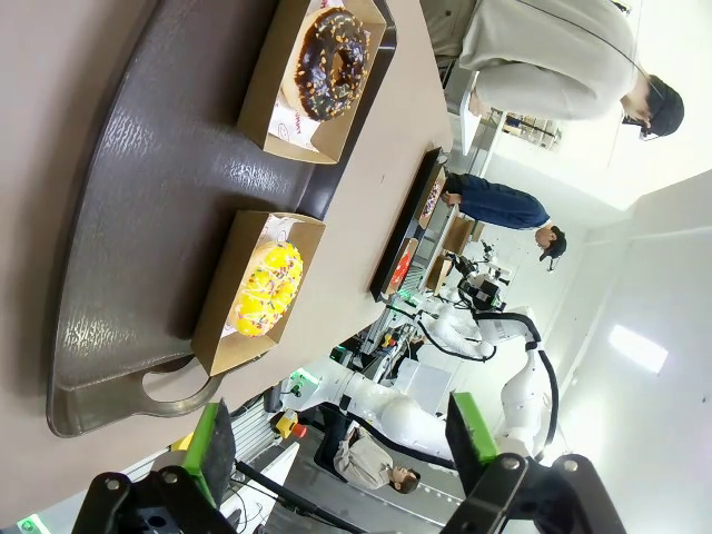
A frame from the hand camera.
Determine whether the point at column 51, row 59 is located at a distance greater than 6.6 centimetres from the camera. Yes
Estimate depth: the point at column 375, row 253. 85.5 centimetres
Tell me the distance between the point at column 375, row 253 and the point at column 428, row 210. 25.3 centimetres
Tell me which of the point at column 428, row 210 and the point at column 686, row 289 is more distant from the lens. The point at column 686, row 289
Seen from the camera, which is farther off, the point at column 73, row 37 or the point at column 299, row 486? The point at column 299, row 486
